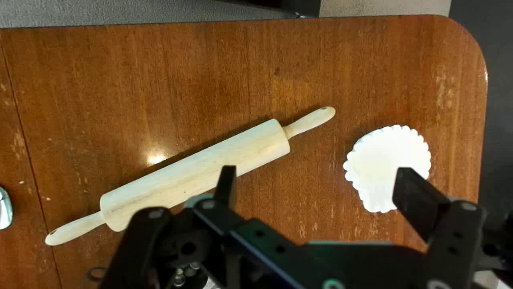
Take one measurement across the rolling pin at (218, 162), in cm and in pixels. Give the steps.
Physical span ≈ 45.0 cm
Opposite edges: (46, 242), (334, 109)
Span in pixels = sqrt((334 - 46)^2 + (242 - 109)^2) = 317 px
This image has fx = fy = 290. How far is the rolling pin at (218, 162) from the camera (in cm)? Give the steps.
Distance = focal length * physical span / span in pixels = 290 * 45.0 / 317 = 41.2 cm
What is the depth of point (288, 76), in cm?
45.8
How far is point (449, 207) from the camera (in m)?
0.12
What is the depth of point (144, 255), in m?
0.09
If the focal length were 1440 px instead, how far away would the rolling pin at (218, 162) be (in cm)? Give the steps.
Distance = focal length * physical span / span in pixels = 1440 * 45.0 / 317 = 204.4 cm
